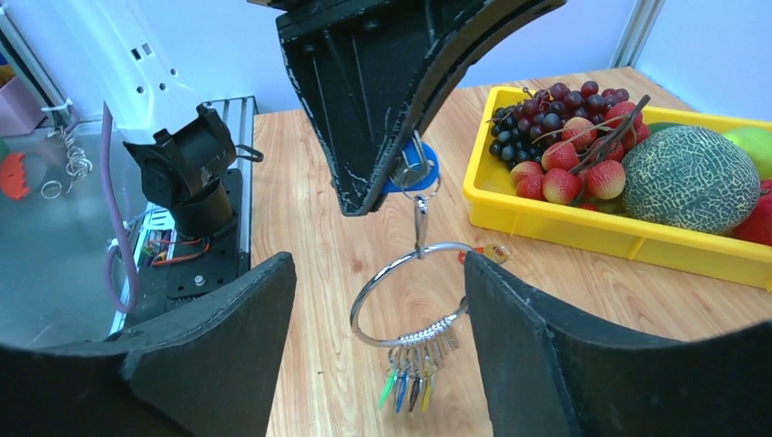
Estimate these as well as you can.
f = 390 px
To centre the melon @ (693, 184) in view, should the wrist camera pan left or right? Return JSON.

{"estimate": "right"}

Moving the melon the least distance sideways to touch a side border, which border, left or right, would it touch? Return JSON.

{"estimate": "right"}

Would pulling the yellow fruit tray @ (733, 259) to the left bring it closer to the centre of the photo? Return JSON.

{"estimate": "yes"}

